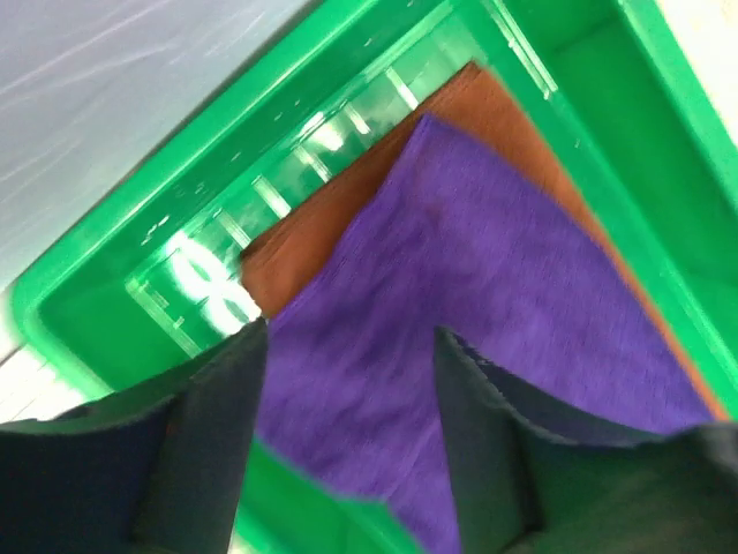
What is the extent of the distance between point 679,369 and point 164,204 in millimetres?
239

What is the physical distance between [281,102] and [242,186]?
5.9 centimetres

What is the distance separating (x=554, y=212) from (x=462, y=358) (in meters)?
0.108

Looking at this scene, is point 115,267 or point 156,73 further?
point 115,267

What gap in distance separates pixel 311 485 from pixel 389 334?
0.099 m

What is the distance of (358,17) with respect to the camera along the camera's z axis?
14.4cm

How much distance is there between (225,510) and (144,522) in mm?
41

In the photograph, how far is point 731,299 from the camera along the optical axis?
0.203 meters

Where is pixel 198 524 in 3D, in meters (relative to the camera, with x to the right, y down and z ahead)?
(-0.035, 0.050, 0.092)

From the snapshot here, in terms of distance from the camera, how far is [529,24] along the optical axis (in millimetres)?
189

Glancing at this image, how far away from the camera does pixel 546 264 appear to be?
0.195m

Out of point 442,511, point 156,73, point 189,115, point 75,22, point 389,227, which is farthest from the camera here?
point 442,511

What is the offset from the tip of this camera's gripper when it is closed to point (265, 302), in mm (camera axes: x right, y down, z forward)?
(-39, -7, 51)

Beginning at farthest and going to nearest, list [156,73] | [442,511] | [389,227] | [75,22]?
[442,511]
[389,227]
[156,73]
[75,22]

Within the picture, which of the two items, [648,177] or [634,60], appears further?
[648,177]

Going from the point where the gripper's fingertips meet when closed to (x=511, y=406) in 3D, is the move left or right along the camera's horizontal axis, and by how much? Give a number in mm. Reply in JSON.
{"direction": "right", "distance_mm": 32}

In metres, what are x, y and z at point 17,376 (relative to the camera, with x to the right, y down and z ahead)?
(-0.181, 0.050, 0.232)

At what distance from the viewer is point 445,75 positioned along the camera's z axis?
201 mm

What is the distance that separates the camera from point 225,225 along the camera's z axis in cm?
21.3

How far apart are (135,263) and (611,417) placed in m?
0.236

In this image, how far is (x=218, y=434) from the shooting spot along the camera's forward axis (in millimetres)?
103

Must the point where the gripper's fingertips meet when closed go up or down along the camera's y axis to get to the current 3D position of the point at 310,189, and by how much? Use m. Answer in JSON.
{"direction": "up", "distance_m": 0.059}

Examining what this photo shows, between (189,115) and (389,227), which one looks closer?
(189,115)

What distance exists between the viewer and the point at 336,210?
20.0 cm

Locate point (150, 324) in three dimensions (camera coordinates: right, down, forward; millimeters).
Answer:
(-104, 22, 216)

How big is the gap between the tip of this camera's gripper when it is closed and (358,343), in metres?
0.053

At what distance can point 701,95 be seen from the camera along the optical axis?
151 millimetres
